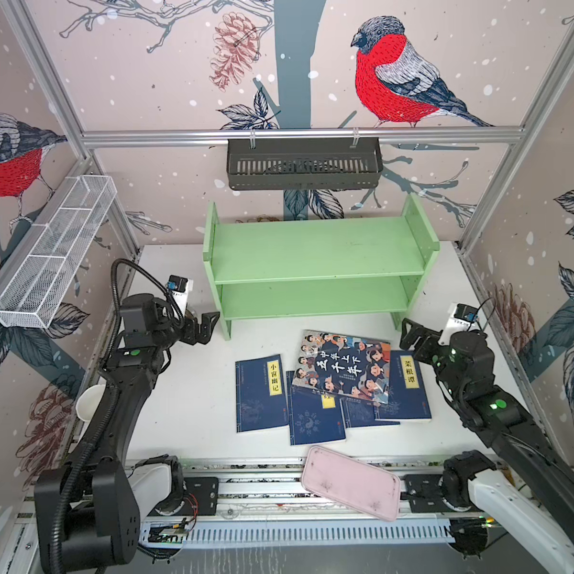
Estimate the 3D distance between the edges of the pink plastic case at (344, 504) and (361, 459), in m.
0.10
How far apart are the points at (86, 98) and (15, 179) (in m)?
0.29
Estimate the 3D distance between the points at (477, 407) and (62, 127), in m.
1.12
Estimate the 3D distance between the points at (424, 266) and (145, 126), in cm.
79.9
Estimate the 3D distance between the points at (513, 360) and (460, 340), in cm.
55.9
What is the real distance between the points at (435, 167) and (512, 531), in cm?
88.6
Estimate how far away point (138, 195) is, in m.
1.11
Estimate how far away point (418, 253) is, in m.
0.84
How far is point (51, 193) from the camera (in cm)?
86.1
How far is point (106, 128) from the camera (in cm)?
91.0
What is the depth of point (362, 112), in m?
0.93
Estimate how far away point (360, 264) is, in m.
0.80
